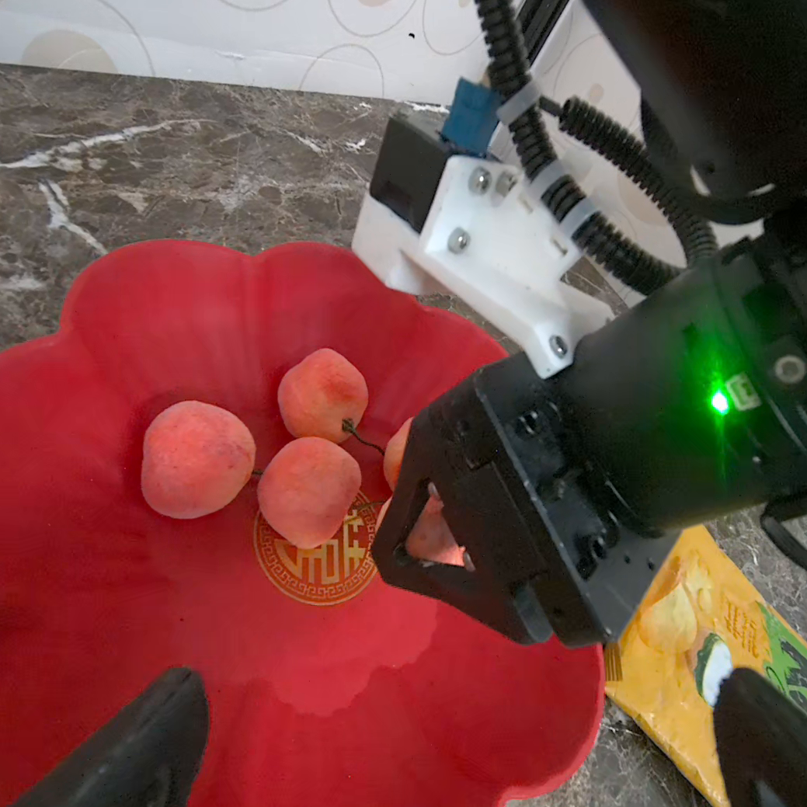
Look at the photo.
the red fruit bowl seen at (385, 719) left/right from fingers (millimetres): left by 29
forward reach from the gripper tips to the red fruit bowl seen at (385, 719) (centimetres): 6.8
